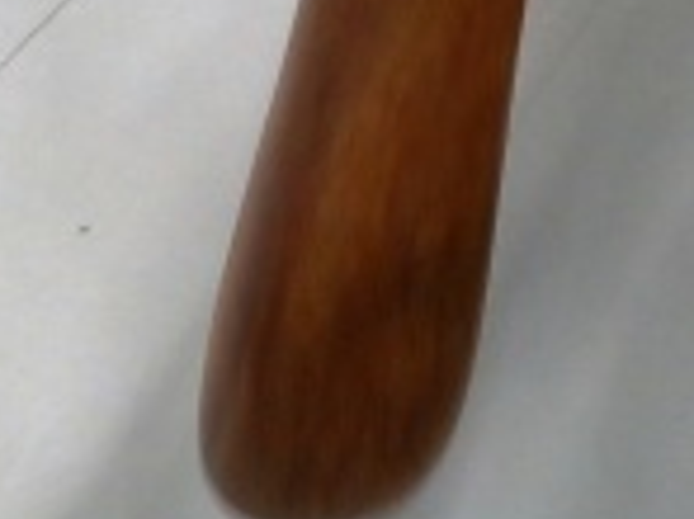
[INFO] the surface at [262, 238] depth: 3.9 inches
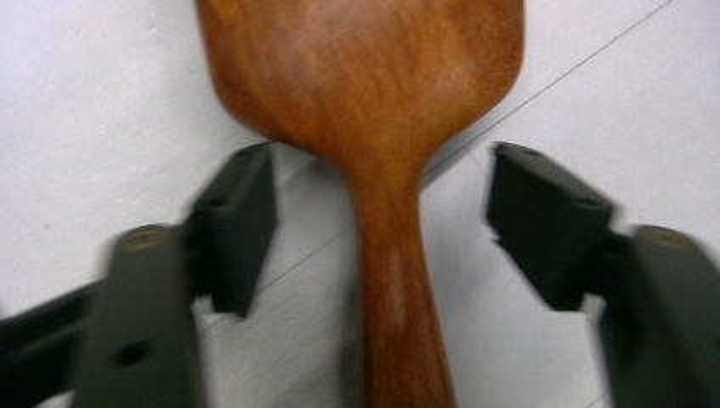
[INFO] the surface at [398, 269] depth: 3.3 inches
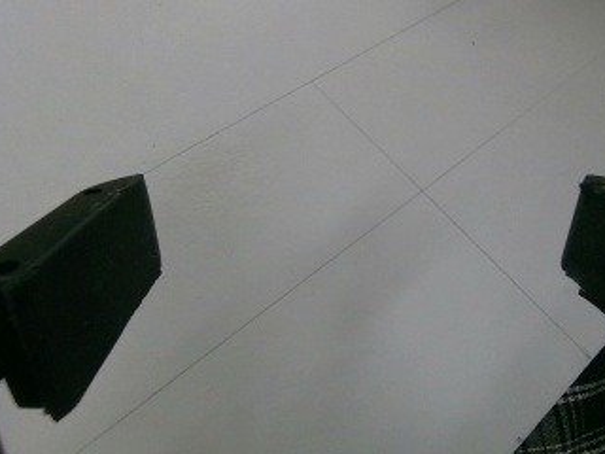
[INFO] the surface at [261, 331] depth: 6.9 inches
